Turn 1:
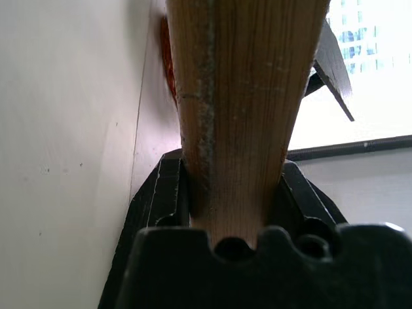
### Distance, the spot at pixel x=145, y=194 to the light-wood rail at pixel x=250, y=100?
Roughly 3.8 cm.

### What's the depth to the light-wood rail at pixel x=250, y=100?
Roughly 6.5 cm.

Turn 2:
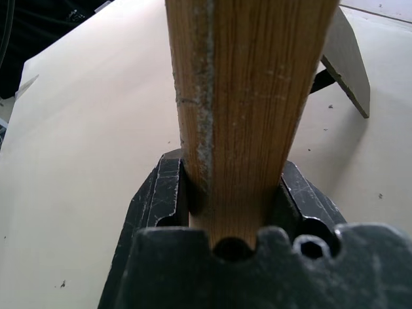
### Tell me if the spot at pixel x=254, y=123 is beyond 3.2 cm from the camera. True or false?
True.

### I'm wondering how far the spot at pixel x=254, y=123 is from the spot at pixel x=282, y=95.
Roughly 0.9 cm.

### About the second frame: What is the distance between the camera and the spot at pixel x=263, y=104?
Roughly 6.0 cm.

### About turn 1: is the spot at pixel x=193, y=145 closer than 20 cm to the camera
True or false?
True.

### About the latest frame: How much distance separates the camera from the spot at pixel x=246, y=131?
Roughly 6.1 cm.

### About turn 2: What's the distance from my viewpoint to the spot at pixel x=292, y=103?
Roughly 6.1 cm.

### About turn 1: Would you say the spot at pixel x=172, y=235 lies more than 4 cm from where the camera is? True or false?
True.

